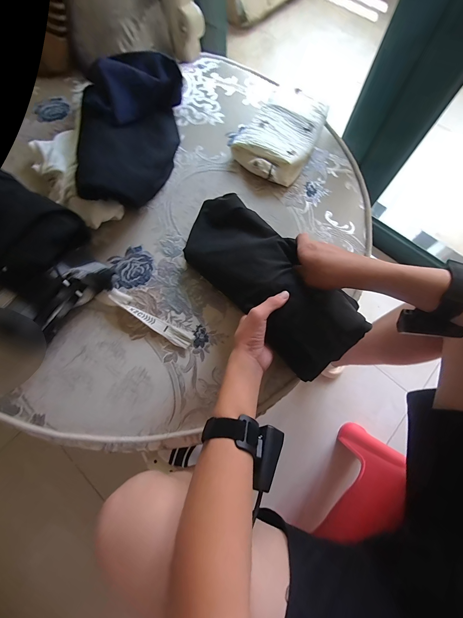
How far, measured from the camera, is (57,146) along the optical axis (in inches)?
18.68

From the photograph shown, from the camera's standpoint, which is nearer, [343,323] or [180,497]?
[180,497]

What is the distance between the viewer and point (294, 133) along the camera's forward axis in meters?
0.514

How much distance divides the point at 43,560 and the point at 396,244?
59.27 inches

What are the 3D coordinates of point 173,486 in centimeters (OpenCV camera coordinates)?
(-6.4, 19.5, 28.5)

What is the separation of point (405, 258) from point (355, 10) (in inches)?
64.23

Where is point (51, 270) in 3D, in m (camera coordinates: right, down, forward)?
(-0.261, -0.056, 0.375)

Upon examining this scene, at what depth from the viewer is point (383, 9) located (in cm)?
143.4

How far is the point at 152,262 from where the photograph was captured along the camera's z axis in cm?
44.6

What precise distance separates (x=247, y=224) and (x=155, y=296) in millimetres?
192

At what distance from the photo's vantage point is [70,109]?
1.872ft

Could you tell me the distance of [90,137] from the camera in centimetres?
41.5

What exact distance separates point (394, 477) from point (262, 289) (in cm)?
43.7

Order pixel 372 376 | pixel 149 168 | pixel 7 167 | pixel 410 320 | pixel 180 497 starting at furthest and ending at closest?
pixel 372 376 → pixel 7 167 → pixel 149 168 → pixel 410 320 → pixel 180 497

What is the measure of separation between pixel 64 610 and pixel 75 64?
148.4 centimetres

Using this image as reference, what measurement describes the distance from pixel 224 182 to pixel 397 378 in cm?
74.7

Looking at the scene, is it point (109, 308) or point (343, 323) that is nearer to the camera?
point (343, 323)

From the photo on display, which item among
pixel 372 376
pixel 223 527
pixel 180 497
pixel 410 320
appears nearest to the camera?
pixel 223 527

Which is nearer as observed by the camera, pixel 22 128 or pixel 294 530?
pixel 294 530

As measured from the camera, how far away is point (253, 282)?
374mm

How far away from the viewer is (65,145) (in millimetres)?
492

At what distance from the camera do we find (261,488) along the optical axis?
0.287m

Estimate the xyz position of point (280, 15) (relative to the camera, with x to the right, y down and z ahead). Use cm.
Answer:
(26.1, -156.3, 138.1)
